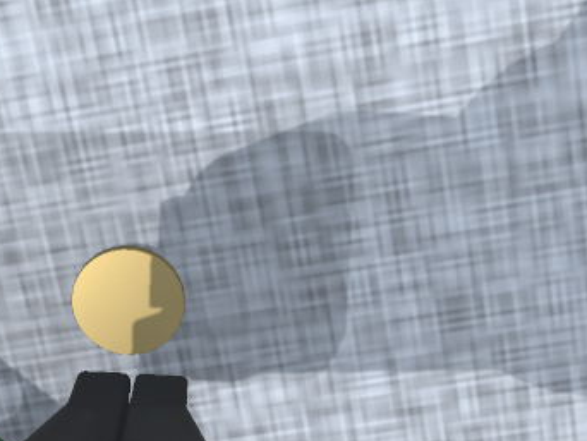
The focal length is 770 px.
From the camera, how far is the coin at <127, 299> (mm)? Digits only.
133
What's the z-distance of point <438, 393> from the camera (mm)? Digits only.
144
distance camera point <531, 148>
(Unit: mm) Digits only.
131
